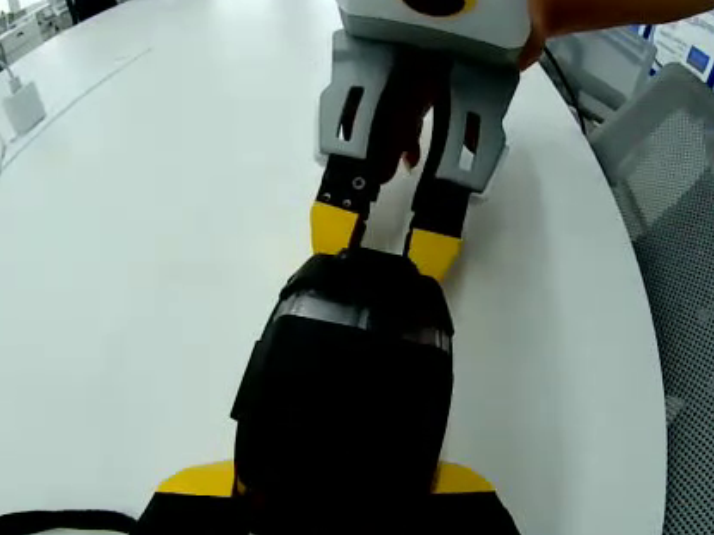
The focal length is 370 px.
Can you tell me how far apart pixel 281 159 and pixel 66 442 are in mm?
222

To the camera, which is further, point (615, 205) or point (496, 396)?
point (615, 205)

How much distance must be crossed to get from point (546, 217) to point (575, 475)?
17.7 centimetres

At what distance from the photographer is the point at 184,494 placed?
7.3 centimetres

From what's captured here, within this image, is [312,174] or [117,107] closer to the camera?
[312,174]

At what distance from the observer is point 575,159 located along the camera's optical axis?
30.5cm

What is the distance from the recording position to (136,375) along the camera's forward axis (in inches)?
5.66

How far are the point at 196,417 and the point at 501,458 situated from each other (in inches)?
5.48

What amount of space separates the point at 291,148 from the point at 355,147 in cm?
11.4

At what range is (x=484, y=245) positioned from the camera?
216 mm

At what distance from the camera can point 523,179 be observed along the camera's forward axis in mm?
266

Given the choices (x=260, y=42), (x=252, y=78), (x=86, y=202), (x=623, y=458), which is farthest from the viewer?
(x=260, y=42)

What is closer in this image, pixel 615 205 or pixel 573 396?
pixel 573 396

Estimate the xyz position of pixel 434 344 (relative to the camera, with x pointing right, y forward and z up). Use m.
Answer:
(0.016, 0.070, -0.015)

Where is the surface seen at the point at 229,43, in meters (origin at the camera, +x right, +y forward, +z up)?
(-0.170, 0.412, 0.314)

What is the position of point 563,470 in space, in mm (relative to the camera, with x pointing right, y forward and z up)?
(104, 137, -97)

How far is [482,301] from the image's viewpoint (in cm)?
19.0

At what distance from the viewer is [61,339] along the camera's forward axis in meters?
0.15

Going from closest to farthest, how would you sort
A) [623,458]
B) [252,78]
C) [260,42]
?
1. [623,458]
2. [252,78]
3. [260,42]

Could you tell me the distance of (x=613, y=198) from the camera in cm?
27.6

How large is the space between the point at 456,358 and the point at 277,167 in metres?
0.17

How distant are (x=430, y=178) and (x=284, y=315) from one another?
10.7 cm

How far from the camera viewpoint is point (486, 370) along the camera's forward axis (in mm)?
166
